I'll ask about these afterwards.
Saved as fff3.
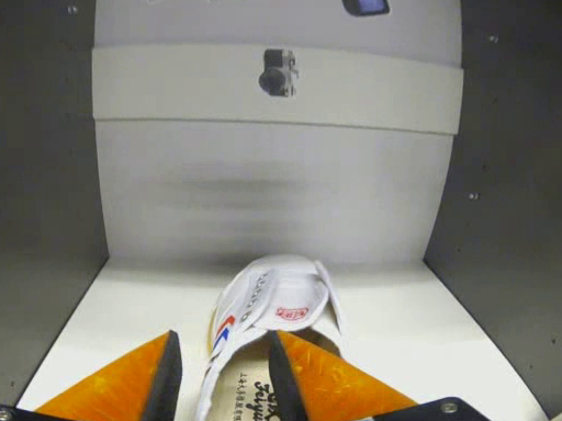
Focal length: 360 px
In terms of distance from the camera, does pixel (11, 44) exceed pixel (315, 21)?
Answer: no
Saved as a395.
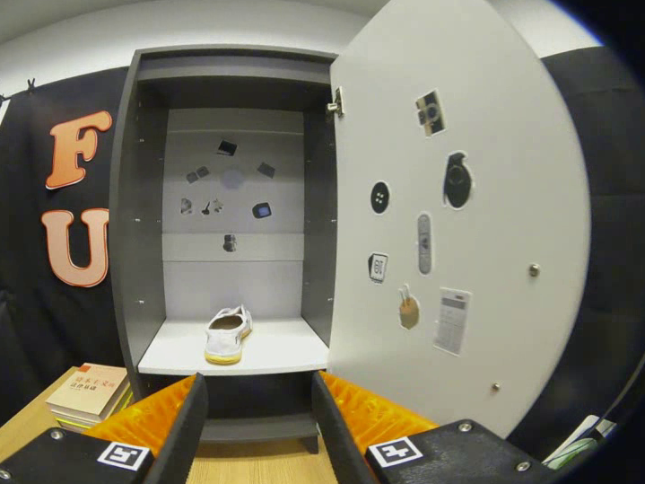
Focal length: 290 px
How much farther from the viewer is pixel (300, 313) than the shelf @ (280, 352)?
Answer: 9 in
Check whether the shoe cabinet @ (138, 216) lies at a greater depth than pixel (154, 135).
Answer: no
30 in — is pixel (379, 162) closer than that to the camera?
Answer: yes
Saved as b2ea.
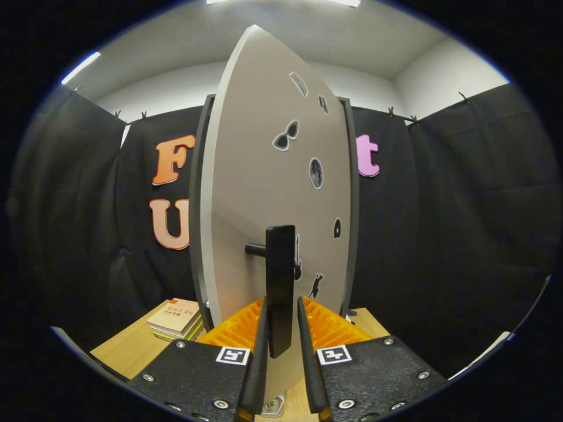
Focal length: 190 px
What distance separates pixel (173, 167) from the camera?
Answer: 33 in
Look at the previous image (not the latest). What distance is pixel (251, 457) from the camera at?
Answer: 18 in
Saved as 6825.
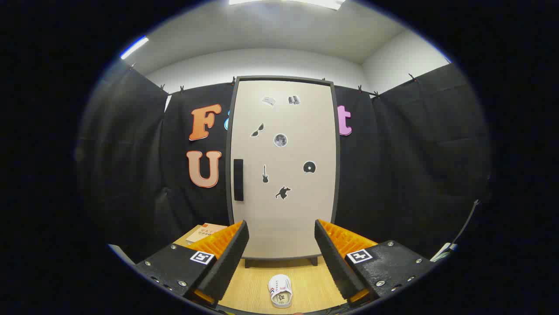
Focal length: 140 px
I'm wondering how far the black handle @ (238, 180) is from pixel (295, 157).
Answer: 8 in
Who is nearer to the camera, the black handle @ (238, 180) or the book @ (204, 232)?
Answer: the black handle
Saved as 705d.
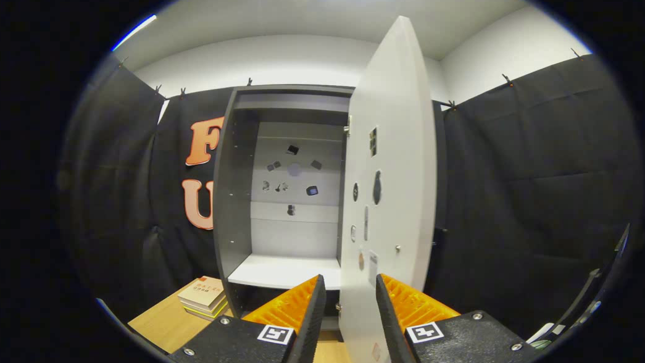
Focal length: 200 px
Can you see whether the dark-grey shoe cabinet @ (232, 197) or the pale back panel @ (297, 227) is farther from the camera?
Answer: the pale back panel
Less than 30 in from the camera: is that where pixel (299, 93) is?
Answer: yes
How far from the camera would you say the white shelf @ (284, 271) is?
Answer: 21 in
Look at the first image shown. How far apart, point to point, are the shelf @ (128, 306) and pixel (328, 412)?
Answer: 9 in
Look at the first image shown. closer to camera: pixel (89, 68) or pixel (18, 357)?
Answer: pixel (18, 357)
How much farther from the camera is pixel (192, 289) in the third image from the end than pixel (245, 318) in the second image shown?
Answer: 11 in
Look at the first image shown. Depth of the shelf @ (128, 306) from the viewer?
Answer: 11 in
